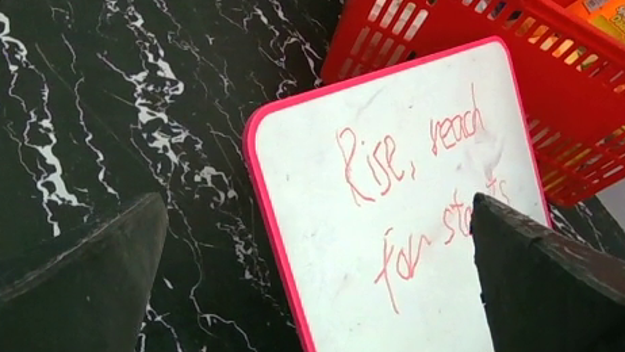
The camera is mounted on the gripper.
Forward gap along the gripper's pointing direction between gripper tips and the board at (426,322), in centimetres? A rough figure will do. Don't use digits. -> seven centimetres
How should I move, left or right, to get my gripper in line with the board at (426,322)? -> right
